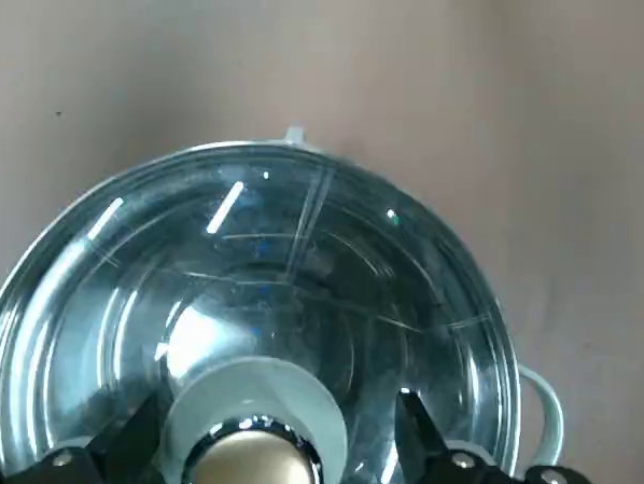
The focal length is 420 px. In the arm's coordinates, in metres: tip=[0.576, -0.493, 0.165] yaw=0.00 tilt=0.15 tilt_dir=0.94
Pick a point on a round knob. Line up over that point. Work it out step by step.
Round knob: pixel (252, 473)
Where the gripper would land: (279, 400)
Offset right in the picture: about -0.009 m
Offset up in the picture: about -0.012 m
Picture right, in the arm's axes = (cos(yaw), sin(yaw)) = (cos(0.00), sin(0.00)) = (1.000, 0.000)
Picture up, in the arm's axes = (-sin(yaw), cos(yaw)) = (0.000, 1.000)
Move = offset right * picture right + offset up * picture up = -0.009 * (1.000, 0.000) + (-0.012) * (0.000, 1.000) = (-0.009, -0.012) m
Target = tip + move = (0.576, -0.493) + (-0.009, -0.012) = (0.567, -0.505) m
Distance to move = sqrt((-0.009)^2 + (-0.012)^2) = 0.015 m
Lined up before the move (within 0.02 m)? 0.015 < 0.02, so yes
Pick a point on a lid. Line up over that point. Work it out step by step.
Lid: pixel (217, 253)
Where the gripper would land: (279, 400)
Offset right in the picture: about -0.030 m
Offset up in the picture: about 0.056 m
Picture right, in the arm's axes = (cos(yaw), sin(yaw)) = (cos(0.00), sin(0.00)) = (1.000, 0.000)
Picture up, in the arm's axes = (-sin(yaw), cos(yaw)) = (0.000, 1.000)
Move = offset right * picture right + offset up * picture up = -0.030 * (1.000, 0.000) + 0.056 * (0.000, 1.000) = (-0.030, 0.056) m
Target = tip + move = (0.576, -0.493) + (-0.030, 0.056) = (0.546, -0.437) m
Distance to move = sqrt((-0.030)^2 + 0.056^2) = 0.064 m
Lined up before the move (within 0.02 m)? 0.064 >= 0.02, so no
